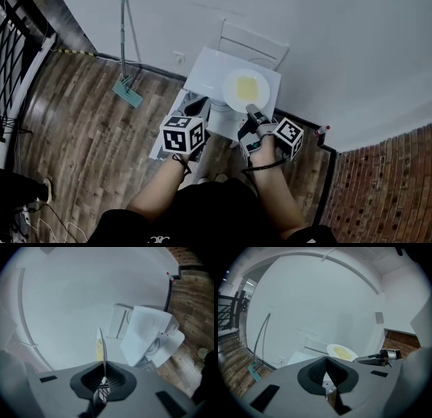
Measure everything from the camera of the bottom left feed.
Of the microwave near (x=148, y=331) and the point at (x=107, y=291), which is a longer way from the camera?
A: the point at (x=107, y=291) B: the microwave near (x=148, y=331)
A

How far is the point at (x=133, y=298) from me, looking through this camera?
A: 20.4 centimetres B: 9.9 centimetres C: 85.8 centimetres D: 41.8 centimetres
D

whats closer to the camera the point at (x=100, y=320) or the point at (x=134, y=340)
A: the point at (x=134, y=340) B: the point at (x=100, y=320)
A

